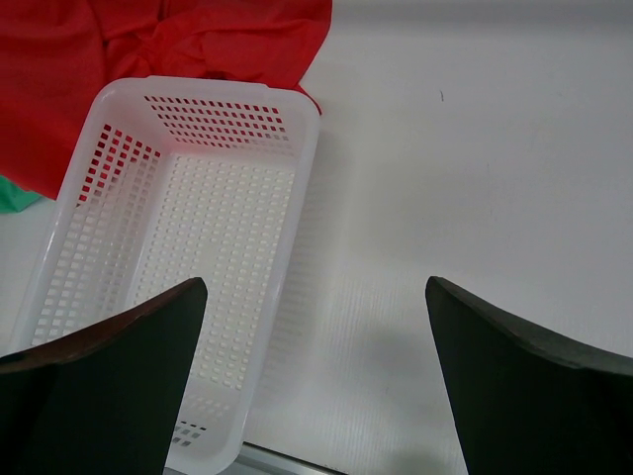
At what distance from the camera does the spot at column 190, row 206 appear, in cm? 48.5cm.
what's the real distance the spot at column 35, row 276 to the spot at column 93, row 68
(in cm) 28.5cm.
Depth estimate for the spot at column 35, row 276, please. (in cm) 38.6cm.
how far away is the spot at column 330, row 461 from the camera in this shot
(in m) 0.384m.
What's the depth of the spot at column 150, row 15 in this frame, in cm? 53.2cm.
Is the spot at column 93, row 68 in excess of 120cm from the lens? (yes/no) No.
